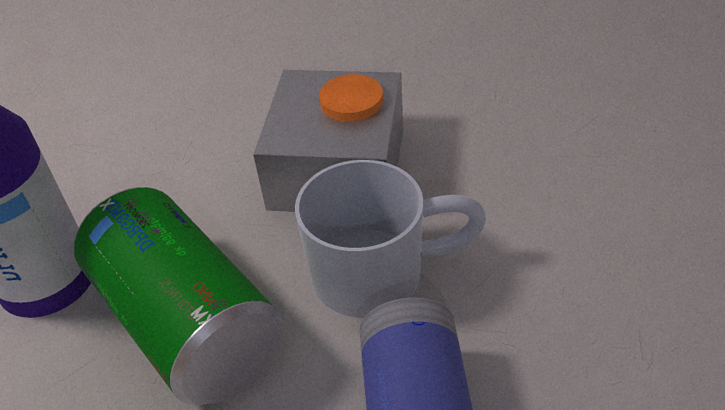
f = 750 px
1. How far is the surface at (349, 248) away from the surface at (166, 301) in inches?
3.8
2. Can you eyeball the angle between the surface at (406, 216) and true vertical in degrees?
2
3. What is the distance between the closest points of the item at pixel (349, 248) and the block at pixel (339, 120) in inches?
0.5
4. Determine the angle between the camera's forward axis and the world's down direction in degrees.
45
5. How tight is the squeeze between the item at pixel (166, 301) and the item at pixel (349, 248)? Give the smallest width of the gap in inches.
1.3
